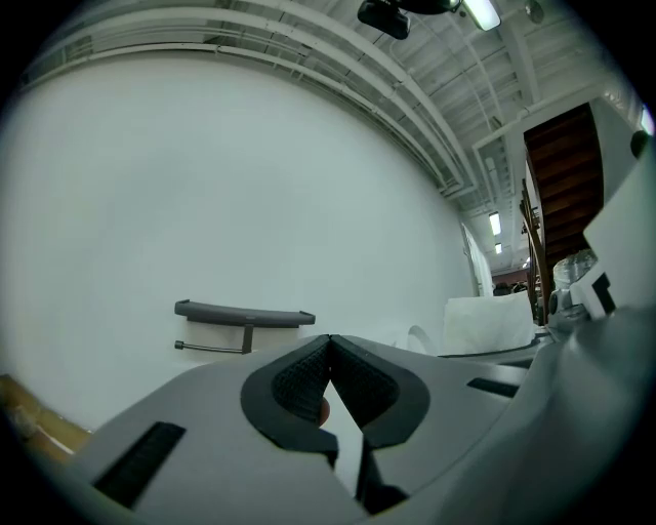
**From where this photo was taken, how far away is the surface at (367, 178), in mm? A rough figure will do. Return JSON.**
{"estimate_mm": 787}

**what is distance between the surface at (404, 330) and the surface at (414, 179)
(in mm) A rough figure will do. Return JSON.**
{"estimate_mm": 1339}

**Does the surface at (414, 179) or the surface at (229, 263) sit farther from the camera? Return JSON.**
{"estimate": "surface at (414, 179)"}

**Is the surface at (270, 304) more than 200 millimeters from where the picture was taken? Return JSON.**
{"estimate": true}

**Compute the norm of the vector from the surface at (341, 153) to the surface at (270, 304). (in mm) A rough figure will do. Return JSON.**
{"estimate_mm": 806}

